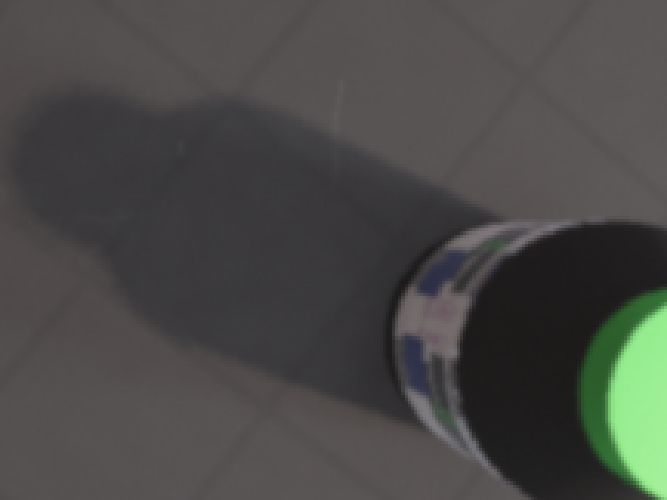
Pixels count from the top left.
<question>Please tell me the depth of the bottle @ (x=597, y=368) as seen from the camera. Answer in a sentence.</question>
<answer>It's roughly 18.0 cm from the lens.</answer>
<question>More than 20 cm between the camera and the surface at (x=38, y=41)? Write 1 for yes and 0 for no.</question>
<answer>1</answer>
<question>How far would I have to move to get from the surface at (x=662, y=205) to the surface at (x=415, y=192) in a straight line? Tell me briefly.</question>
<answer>~5.9 cm</answer>
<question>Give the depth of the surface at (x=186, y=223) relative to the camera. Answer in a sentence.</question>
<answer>It's about 28.7 cm away.</answer>
